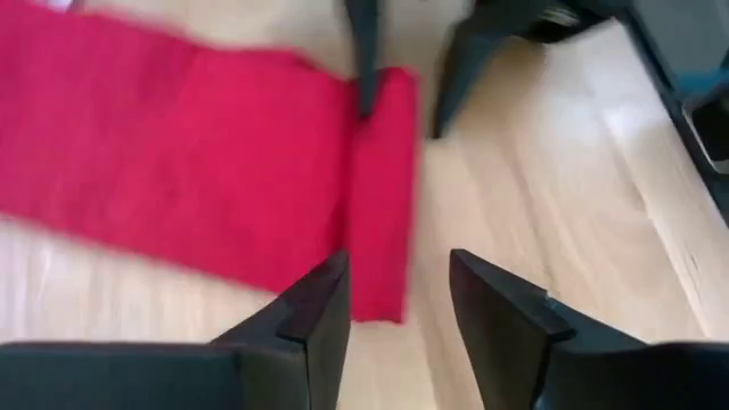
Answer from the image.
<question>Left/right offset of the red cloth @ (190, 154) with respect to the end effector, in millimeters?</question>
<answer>101 millimeters left.</answer>
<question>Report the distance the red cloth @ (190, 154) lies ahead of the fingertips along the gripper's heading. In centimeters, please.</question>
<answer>8.9 centimeters.</answer>
